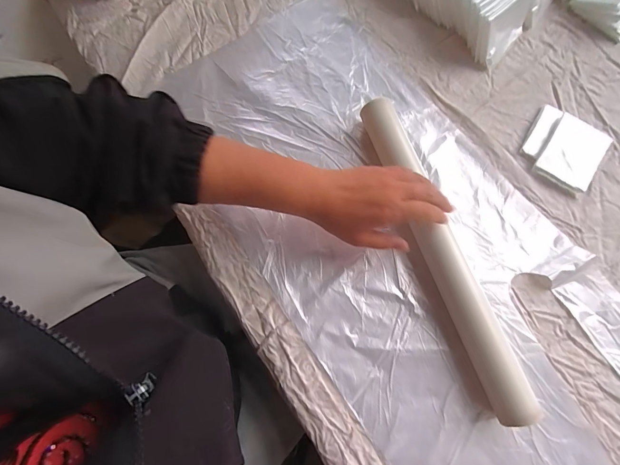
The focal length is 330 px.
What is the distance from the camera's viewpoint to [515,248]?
0.374 meters

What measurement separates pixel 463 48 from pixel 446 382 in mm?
431

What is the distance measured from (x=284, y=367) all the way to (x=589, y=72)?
1.808ft

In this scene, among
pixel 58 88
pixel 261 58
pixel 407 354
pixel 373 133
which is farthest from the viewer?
pixel 261 58

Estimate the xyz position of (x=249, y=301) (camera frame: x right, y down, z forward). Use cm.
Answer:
(-6.6, 7.6, 36.1)

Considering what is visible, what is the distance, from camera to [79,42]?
464 millimetres

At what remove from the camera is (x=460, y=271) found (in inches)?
13.74

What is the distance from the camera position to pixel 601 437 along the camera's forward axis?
32.2 cm

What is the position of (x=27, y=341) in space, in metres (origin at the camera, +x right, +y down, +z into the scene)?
(-0.121, 0.047, 0.141)

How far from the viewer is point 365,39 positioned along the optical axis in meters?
0.452

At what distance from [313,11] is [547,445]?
0.584 m

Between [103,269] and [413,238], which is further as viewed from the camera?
[413,238]

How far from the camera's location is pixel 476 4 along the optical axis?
16.01 inches

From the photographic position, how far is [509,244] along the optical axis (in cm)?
37.6

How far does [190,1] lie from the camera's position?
1.505 feet

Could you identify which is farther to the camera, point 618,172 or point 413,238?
point 618,172

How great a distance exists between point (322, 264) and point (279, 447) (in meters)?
0.259

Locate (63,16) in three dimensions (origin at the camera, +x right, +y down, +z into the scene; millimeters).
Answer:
(-359, -314, 479)

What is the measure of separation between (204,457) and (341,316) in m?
0.211

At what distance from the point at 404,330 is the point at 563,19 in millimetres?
503

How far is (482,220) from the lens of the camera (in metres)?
0.384

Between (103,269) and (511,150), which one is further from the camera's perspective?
(511,150)

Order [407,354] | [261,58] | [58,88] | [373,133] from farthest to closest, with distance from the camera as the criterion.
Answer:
[261,58], [373,133], [407,354], [58,88]
